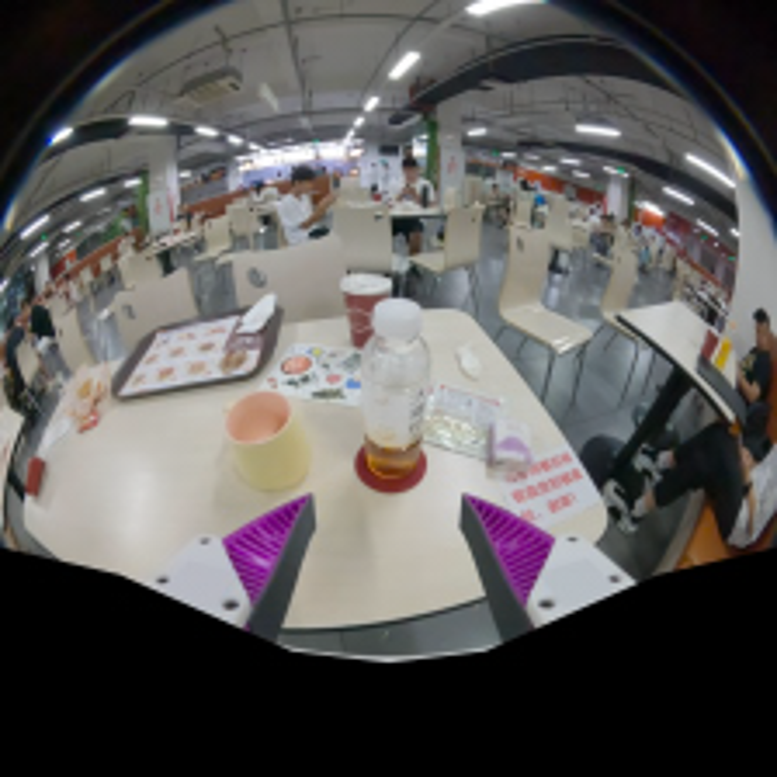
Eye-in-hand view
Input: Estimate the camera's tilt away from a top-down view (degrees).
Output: 49
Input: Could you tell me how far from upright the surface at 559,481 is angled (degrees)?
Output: 89
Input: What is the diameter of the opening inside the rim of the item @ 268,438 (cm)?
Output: 7.8
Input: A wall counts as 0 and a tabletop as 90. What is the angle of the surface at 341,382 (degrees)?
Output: 90
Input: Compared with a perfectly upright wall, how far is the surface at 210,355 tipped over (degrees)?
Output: 90
